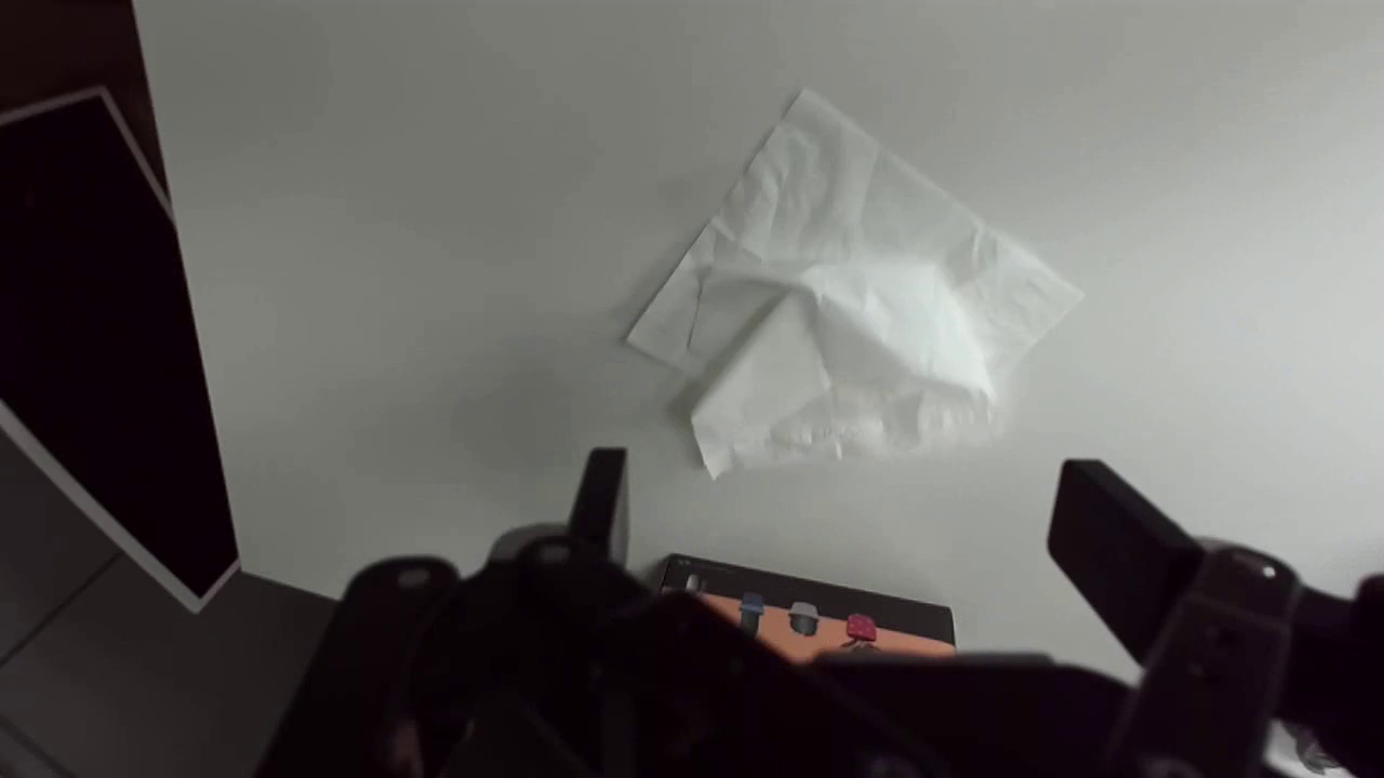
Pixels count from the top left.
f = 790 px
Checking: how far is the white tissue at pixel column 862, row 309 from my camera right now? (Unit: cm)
About 48 centimetres.
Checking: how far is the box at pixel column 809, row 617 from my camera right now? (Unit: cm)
About 63 centimetres.
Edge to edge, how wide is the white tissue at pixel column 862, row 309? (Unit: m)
Somewhere near 0.23 metres.
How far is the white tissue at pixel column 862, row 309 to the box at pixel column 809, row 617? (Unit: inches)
The distance is about 11 inches.
